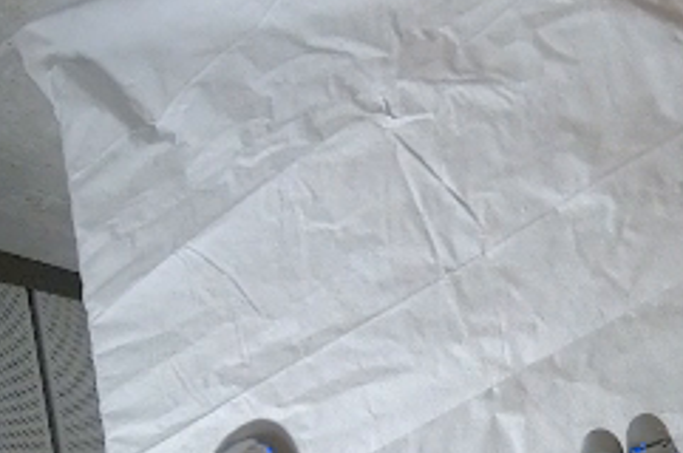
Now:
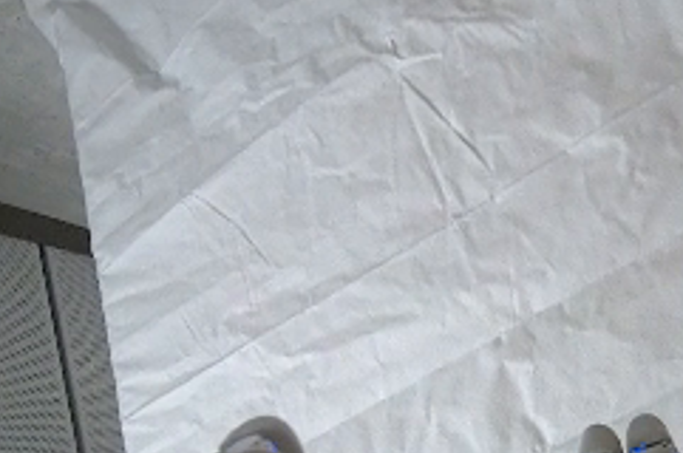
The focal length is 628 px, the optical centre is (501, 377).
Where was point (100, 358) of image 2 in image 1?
[90, 406]
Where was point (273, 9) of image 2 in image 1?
[269, 69]
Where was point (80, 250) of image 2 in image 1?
[71, 295]
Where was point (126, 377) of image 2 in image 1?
[115, 428]
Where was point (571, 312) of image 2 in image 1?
[561, 365]
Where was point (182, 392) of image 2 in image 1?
[173, 443]
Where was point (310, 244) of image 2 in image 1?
[303, 297]
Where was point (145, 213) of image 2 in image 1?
[138, 264]
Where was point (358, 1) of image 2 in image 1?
[352, 62]
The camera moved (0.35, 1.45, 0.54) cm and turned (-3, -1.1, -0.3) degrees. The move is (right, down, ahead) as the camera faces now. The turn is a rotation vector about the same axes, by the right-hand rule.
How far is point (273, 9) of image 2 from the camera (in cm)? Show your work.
Same point in image 1: (269, 69)
Lens distortion: small, but non-square pixels can throw off triangulation
Estimated depth: about 73.6 cm
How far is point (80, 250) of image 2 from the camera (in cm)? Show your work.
Same point in image 1: (71, 295)
Lens distortion: small, but non-square pixels can throw off triangulation
Estimated depth: about 162.8 cm
